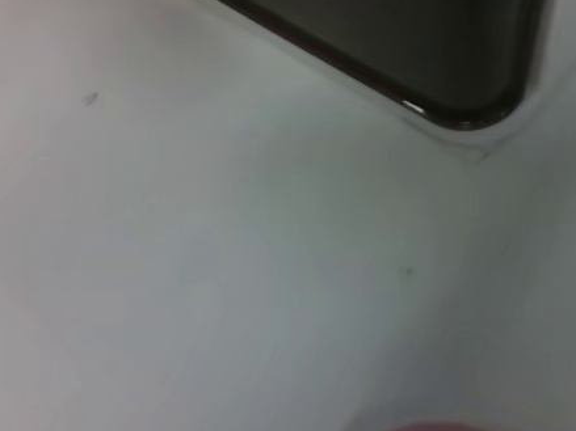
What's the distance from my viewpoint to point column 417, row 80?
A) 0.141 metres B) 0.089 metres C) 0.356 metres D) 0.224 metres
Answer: D) 0.224 metres
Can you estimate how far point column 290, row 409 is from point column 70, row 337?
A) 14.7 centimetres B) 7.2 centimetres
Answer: B) 7.2 centimetres
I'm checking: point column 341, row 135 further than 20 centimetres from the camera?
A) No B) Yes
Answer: B) Yes
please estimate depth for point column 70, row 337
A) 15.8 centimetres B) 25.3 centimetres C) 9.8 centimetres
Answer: B) 25.3 centimetres
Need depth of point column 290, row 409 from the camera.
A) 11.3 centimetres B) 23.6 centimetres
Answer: B) 23.6 centimetres
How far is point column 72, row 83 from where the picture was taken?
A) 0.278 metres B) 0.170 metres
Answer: A) 0.278 metres
